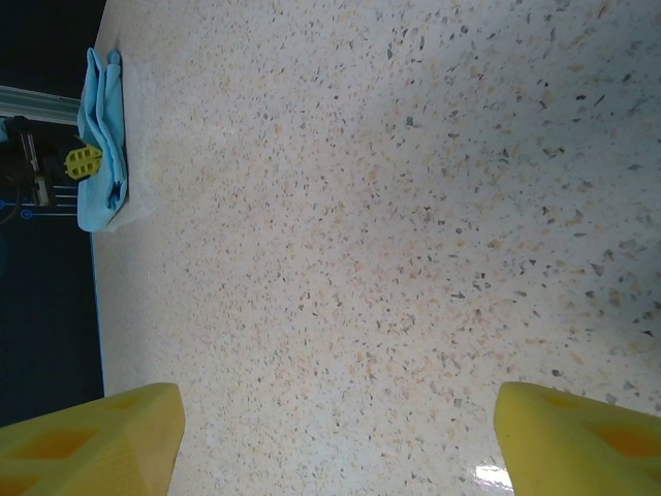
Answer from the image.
true distance the spot at pixel (276, 33) to the spot at pixel (598, 228) (centimeters):
19.5
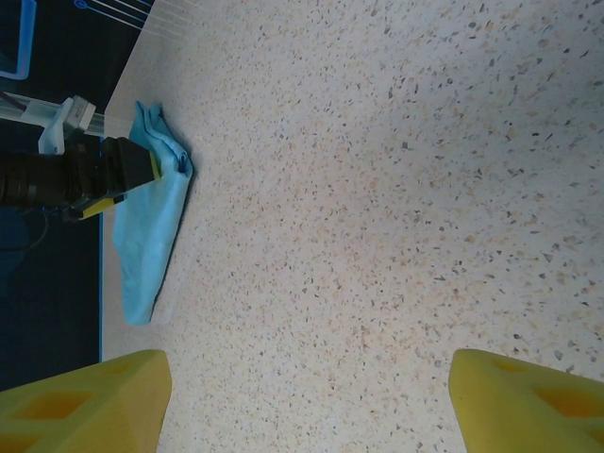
true distance the spot at pixel (337, 399) to the spot at pixel (109, 58) (centimeters):
73.7
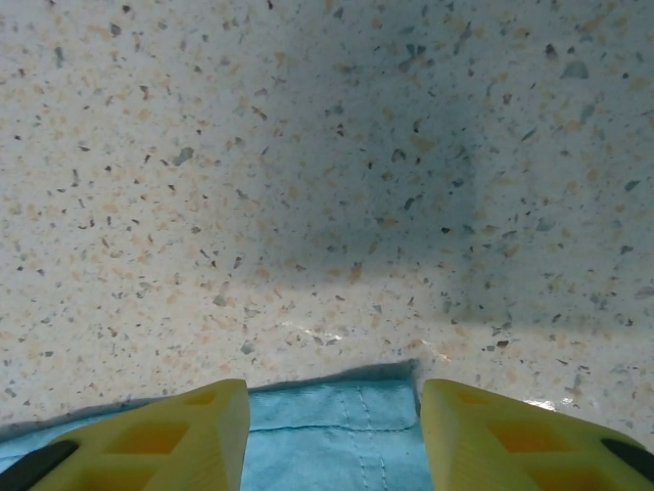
true distance the spot at pixel (152, 260) to the spot at pixel (265, 237) (centimeters):
3.8
